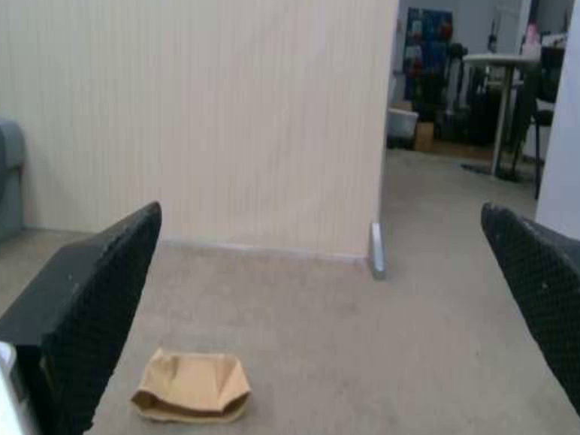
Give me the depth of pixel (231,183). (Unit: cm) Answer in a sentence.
From where the picture was taken, pixel (231,183) is about 126.4cm away.
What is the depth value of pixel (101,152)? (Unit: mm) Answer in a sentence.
In this image, the depth of pixel (101,152) is roughly 1235mm.
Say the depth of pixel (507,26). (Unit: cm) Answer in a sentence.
Pixel (507,26) lies at roughly 512.7cm from the camera.
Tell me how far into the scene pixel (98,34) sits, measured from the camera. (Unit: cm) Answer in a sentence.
Relative to the camera, pixel (98,34) sits at a depth of 114.7cm.
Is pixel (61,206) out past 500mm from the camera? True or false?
True.
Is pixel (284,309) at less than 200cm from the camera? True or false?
True.
